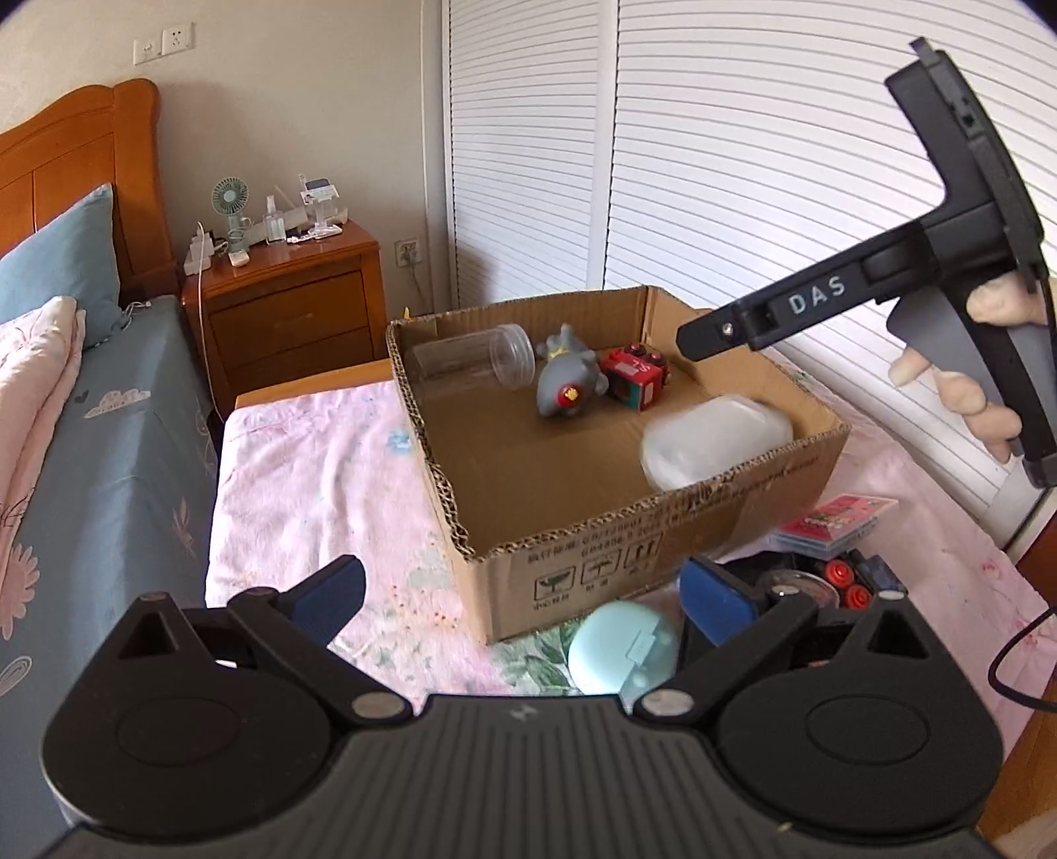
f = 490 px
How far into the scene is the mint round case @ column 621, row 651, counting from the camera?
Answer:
~0.216 m
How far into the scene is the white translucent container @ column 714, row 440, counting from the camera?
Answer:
~0.284 m
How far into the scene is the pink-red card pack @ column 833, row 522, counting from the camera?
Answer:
~0.267 m
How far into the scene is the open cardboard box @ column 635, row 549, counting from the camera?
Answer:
~0.229 m
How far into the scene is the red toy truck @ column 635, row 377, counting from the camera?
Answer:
~0.365 m
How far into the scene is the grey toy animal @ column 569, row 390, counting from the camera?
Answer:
~0.338 m
